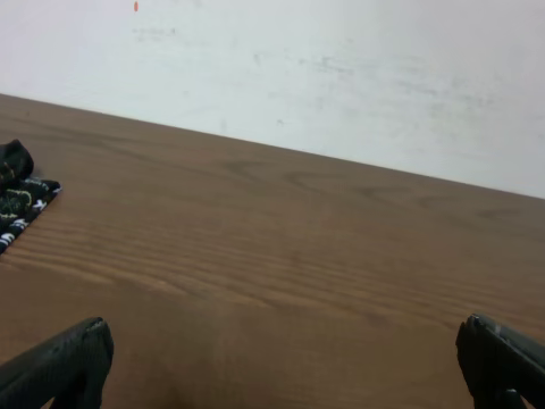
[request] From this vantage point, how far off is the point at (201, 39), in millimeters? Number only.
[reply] 544
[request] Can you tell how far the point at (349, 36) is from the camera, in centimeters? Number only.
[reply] 53.1
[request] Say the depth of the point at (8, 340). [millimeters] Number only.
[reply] 261
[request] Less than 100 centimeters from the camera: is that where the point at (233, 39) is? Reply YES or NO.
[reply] YES
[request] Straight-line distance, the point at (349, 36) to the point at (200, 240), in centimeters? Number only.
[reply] 36.7
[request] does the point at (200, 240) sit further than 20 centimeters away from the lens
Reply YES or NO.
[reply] YES
